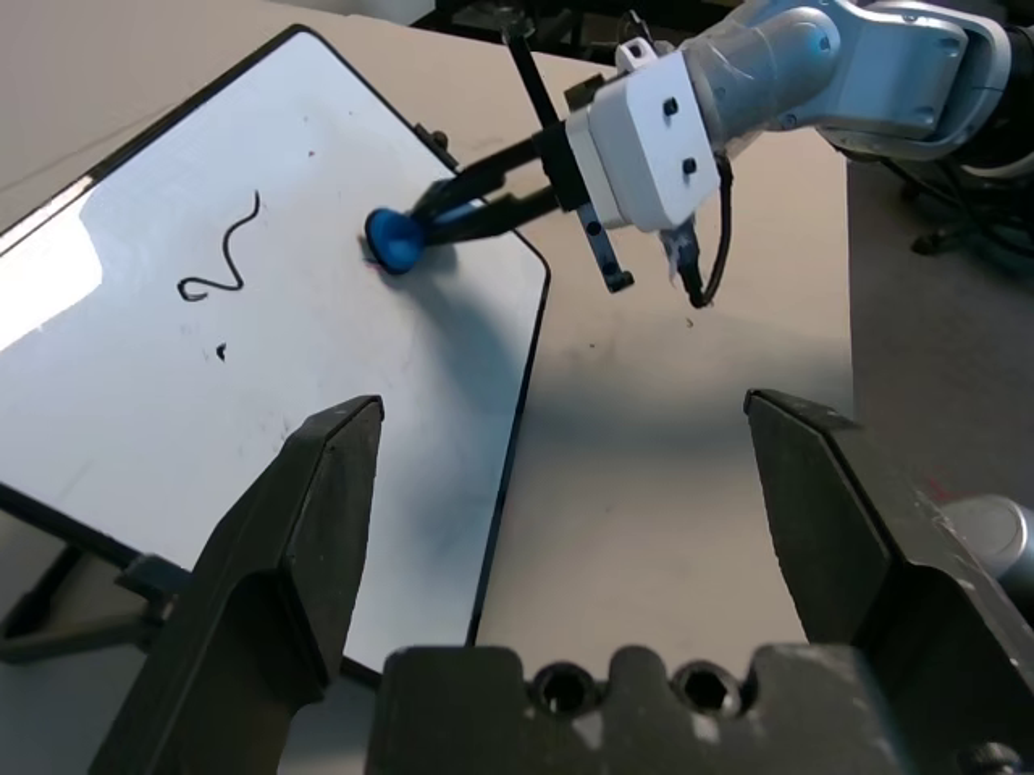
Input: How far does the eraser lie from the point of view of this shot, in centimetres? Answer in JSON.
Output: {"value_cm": 13.6}
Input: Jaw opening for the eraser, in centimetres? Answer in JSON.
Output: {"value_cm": 1.4}
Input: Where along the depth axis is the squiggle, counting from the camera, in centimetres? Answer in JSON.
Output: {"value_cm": 10.7}
